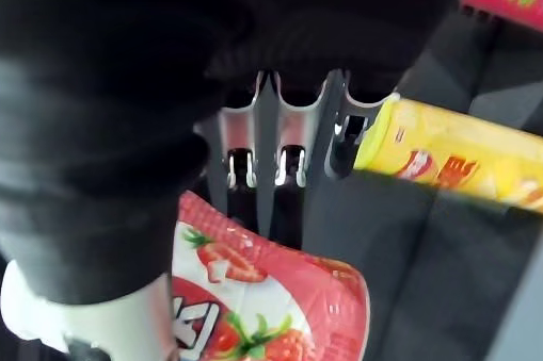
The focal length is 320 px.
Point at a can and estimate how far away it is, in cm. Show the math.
Location: (426, 144)
Endpoints: (466, 192), (483, 120)
Size in pixels = √((483 - 466)² + (192 - 120)²) = 74 px
Physical size ≈ 6.2 cm
Depth = focal length × physical size / size in pixels = 320 × 6.2 / 74 = 26.8 cm
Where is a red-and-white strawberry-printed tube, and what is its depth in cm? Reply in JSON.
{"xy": [312, 309], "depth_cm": 10.2}
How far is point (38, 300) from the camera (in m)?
0.065
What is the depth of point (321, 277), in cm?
10.5
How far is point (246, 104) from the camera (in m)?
0.133
